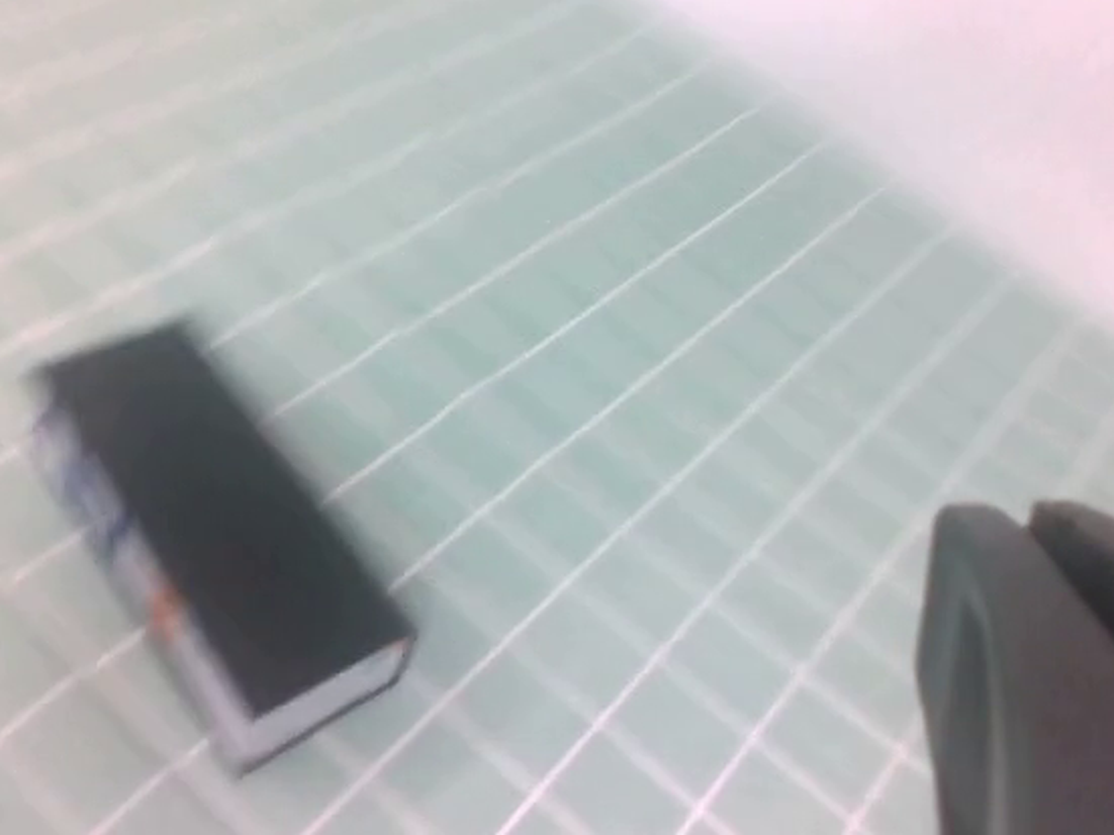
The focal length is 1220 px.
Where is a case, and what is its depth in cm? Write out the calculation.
Position in the image: (225, 520)
Endpoints: (94, 344), (332, 718)
Size in the image = sqrt((332 - 94)^2 + (718 - 344)^2) = 443 px
Real size: about 17.0 cm
Depth = focal length * real size / size in the image = 1220 * 17.0 / 443 = 46.8 cm
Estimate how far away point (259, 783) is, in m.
0.423
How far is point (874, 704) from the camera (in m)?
0.511
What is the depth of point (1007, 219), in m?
0.748
